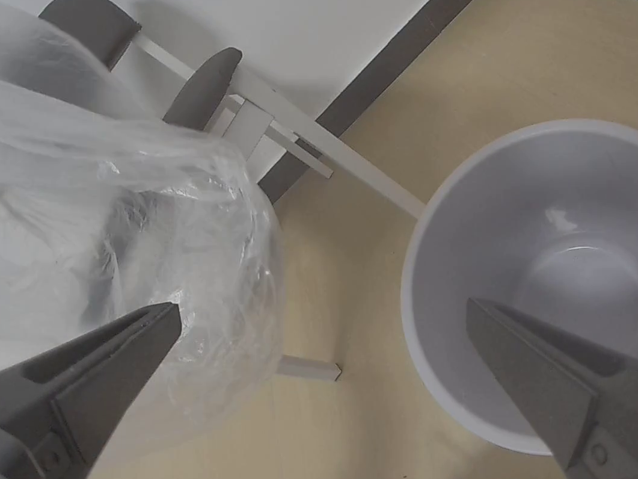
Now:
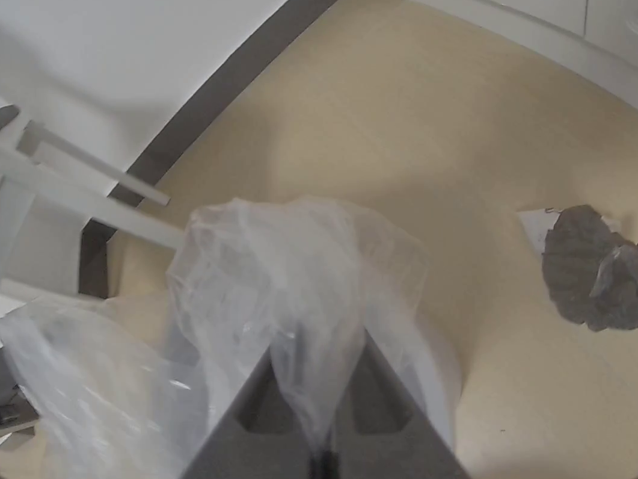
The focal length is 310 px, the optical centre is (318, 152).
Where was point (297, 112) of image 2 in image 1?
[465, 84]
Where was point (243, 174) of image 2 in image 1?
[415, 143]
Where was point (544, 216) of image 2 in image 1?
out of view
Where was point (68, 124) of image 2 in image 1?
hidden
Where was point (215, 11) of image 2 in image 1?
out of view
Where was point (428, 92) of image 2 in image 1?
[593, 56]
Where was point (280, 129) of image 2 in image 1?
[449, 100]
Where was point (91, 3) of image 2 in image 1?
out of view
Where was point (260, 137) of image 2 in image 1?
[428, 109]
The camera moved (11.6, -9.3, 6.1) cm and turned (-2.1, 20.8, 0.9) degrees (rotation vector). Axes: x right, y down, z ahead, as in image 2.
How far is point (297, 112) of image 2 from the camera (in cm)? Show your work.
In image 1: (465, 84)
Lens distortion: too large to triangulate
Depth by eye: about 63.7 cm
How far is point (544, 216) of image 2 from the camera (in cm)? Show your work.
In image 1: out of view, so can't triangulate
Depth by eye: about 28.3 cm
